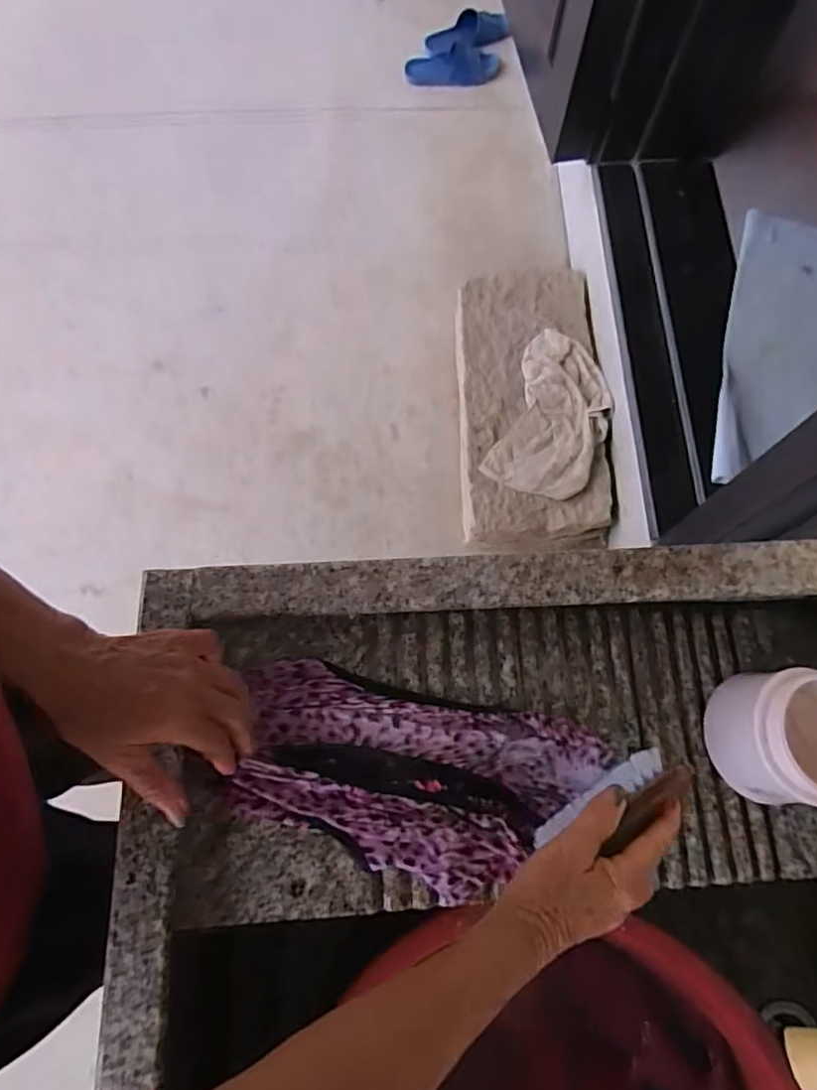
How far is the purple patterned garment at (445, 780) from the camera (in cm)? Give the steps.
Edges: (245, 678), (612, 768)
Physical span ≈ 27.8 cm
Span in the image = √((612 - 245)² + (768 - 678)²) = 378 px
Focal length ≈ 620 px
Distance from the camera = focal length · physical span / span in the image = 620 · 27.8 / 378 = 45.6 cm
